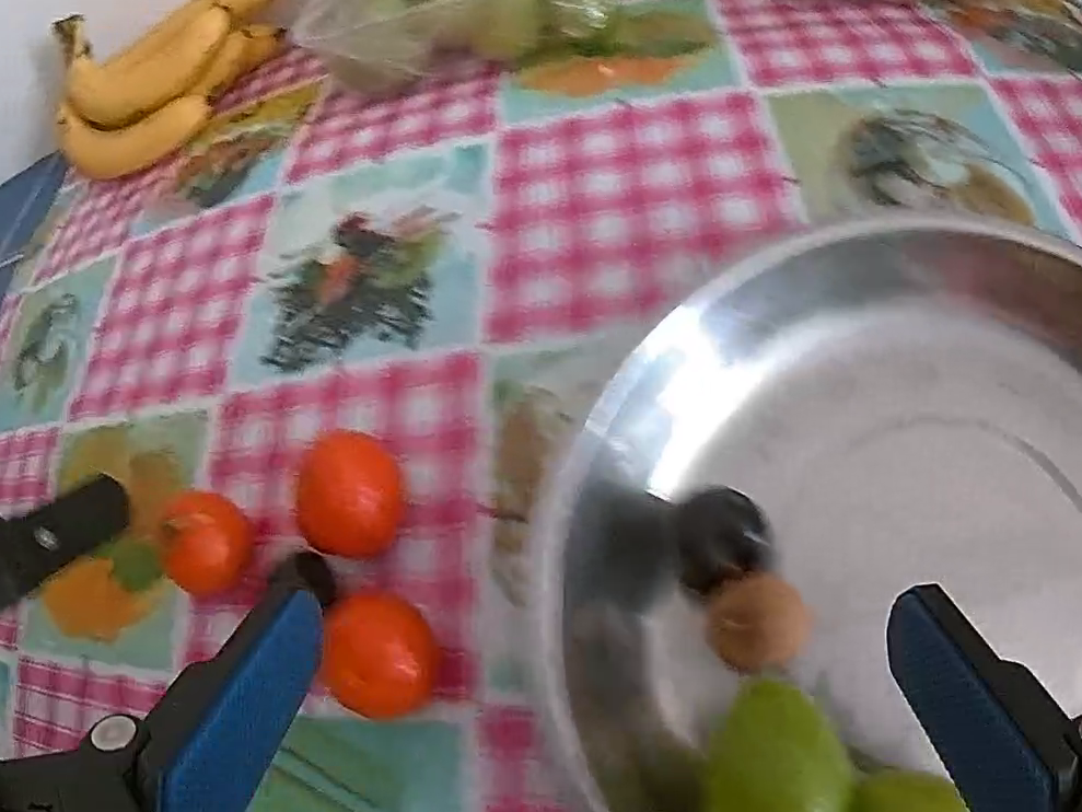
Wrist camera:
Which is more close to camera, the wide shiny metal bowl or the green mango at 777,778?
the green mango
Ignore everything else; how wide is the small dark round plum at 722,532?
1.0 inches
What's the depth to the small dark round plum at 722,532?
6.7 inches
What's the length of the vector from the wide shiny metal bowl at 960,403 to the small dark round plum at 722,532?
3.7 inches
